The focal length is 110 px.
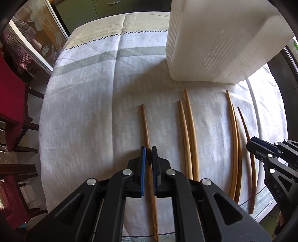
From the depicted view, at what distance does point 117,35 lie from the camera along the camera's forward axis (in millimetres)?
171

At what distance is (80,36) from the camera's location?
17.8 centimetres

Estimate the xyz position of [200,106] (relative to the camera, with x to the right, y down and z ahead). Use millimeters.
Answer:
(69, -21, 141)

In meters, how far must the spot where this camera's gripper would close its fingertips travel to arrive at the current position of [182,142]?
0.042

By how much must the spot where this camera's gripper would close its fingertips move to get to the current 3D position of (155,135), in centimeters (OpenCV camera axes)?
(0.8, -1.9, 0.2)

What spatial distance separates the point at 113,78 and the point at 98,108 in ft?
0.155

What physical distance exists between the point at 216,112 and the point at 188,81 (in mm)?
59

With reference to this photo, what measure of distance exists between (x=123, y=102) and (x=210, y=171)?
0.477 ft

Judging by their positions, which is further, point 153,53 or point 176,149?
point 153,53

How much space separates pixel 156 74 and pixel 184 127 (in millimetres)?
80

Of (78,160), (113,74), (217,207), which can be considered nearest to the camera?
(217,207)

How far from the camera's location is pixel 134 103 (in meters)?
0.141

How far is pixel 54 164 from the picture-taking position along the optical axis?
0.400ft

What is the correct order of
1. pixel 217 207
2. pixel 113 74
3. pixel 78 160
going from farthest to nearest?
pixel 113 74
pixel 78 160
pixel 217 207

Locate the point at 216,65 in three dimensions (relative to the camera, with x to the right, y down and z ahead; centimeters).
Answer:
(8.1, -6.7, 10.5)

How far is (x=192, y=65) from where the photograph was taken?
112 mm

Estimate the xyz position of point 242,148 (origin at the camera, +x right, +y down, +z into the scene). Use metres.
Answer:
(0.146, 0.041, 0.128)

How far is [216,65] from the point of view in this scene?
106 millimetres

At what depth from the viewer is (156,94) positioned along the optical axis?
0.143m

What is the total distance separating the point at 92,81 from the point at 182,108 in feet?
0.434

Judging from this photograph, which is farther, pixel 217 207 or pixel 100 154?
pixel 100 154

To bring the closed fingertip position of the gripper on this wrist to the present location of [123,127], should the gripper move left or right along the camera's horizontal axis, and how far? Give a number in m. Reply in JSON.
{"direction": "left", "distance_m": 0.029}

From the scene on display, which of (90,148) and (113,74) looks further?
(113,74)

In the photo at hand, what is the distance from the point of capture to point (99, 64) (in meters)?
0.155

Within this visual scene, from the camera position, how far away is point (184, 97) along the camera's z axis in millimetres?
143

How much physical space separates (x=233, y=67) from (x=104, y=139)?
0.186 metres

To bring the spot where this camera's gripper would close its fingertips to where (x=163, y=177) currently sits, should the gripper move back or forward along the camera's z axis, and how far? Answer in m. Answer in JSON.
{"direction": "back", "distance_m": 0.056}
